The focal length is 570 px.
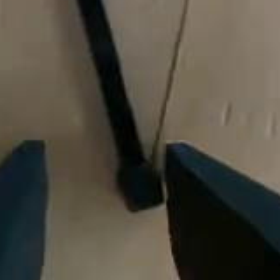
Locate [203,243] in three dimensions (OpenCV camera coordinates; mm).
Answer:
(9, 15, 88)

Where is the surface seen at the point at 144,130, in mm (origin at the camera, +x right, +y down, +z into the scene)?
(1, -2, 109)

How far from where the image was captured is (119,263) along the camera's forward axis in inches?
4.61

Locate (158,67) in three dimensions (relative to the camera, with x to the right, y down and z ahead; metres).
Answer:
(0.003, -0.014, 0.106)

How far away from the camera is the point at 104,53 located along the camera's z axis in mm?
103

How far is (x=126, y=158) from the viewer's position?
109 millimetres

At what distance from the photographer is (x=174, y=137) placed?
11.1cm

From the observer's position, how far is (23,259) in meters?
0.077

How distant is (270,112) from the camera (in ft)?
0.371

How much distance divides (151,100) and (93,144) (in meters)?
0.014

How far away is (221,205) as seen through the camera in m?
0.081

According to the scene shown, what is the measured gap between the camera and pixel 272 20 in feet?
0.351

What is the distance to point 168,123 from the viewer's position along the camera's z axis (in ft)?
0.361
